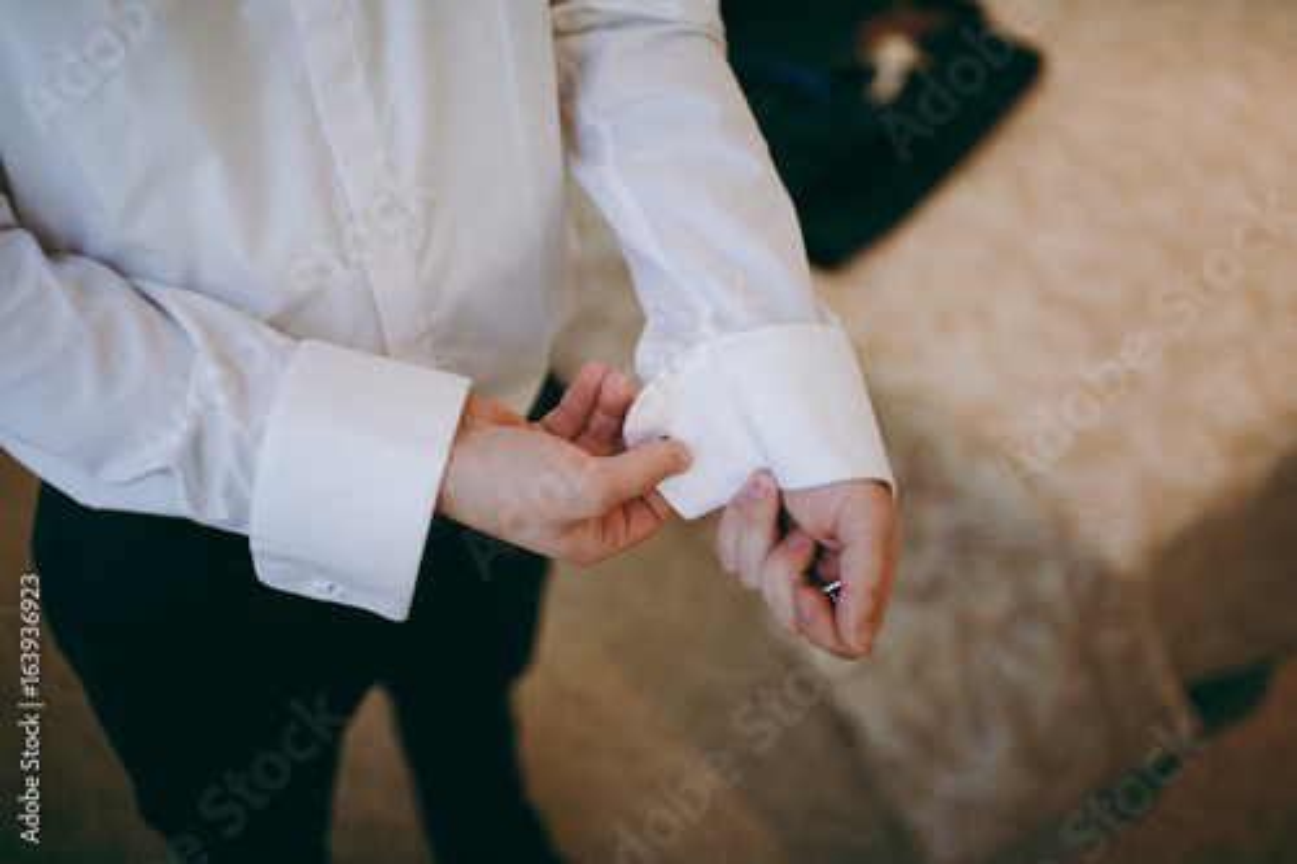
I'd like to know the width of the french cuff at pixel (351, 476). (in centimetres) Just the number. 8.4
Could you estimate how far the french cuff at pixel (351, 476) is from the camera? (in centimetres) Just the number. 45.0
